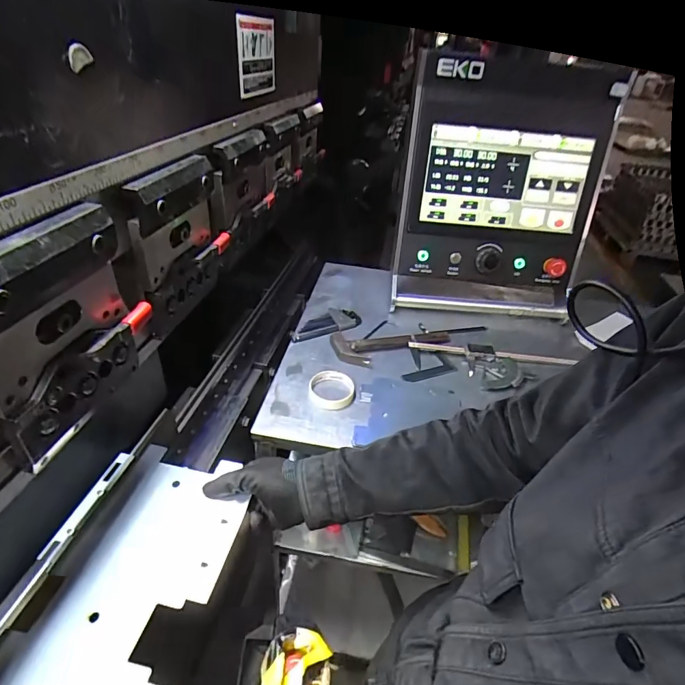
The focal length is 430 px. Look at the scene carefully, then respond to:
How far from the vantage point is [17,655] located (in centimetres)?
37.8

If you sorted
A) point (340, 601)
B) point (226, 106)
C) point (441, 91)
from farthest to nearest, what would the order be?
point (340, 601) → point (441, 91) → point (226, 106)

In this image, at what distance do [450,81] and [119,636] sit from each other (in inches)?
39.40

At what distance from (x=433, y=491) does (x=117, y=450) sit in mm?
411

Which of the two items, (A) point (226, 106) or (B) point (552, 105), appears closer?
(A) point (226, 106)

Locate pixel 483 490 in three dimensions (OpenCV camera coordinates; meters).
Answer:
(0.151, 0.158, 0.455)

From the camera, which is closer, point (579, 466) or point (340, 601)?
point (579, 466)

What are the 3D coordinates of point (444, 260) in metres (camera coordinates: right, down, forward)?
(0.237, -0.190, 0.990)

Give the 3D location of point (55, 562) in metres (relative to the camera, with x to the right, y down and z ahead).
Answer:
(-0.298, 0.228, 0.442)

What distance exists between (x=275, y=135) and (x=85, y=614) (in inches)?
28.53

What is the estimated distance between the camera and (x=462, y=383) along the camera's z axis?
83.6 centimetres

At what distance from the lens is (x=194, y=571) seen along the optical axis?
447mm

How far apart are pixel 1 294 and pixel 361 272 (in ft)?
3.068

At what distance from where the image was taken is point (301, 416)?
2.396 ft

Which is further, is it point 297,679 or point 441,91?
point 441,91

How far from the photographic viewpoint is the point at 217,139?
0.567m

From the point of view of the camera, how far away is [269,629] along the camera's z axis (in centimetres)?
61.6

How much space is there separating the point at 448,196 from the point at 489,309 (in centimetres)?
28.9

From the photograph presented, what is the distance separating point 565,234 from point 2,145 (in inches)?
39.32

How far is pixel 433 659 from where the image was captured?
428 millimetres

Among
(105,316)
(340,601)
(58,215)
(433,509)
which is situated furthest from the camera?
(340,601)

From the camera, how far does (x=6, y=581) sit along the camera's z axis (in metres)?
0.414

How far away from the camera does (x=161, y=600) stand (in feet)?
1.377
